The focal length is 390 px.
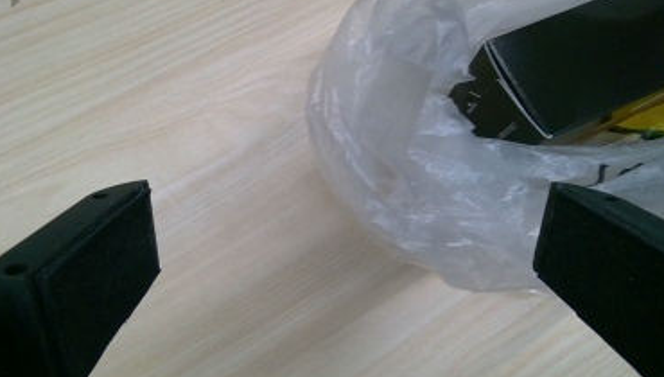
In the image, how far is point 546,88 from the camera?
6.28 inches

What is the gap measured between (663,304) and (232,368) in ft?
0.508

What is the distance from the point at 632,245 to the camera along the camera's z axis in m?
0.071

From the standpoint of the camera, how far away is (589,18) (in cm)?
17.5

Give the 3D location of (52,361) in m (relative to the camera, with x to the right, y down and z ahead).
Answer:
(-0.044, 0.027, 0.059)

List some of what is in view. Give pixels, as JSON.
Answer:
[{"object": "film", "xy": [422, 185]}]

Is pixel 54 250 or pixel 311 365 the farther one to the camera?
pixel 311 365

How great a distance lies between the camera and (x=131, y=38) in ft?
0.706

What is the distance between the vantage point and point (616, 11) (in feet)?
0.584

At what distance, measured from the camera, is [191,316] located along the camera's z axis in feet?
0.570

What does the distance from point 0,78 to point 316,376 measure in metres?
0.226

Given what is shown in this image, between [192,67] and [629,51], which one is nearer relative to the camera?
[629,51]

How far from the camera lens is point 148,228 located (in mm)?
87

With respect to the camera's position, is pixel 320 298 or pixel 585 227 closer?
pixel 585 227

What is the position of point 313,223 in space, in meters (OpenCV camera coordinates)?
(-0.009, 0.017, 0.192)

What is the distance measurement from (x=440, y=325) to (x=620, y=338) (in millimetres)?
113

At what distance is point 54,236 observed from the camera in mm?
65

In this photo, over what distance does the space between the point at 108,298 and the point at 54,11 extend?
223 mm
